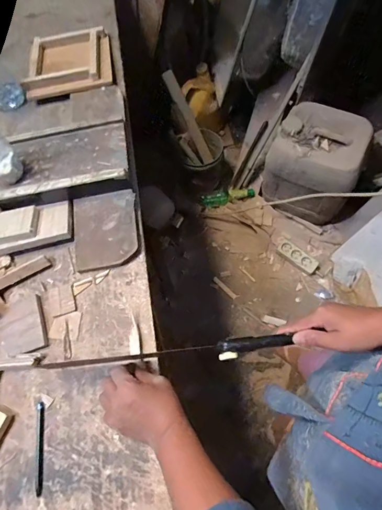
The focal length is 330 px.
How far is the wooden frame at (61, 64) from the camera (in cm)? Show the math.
Edges: (20, 82), (112, 67)
True size ≈ 20.2 cm
Size in the image = √((112 - 20)² + (82 - 67)²) = 93 px
Distance from the camera = focal length · true size / size in the image = 330 · 20.2 / 93 = 71.7 cm
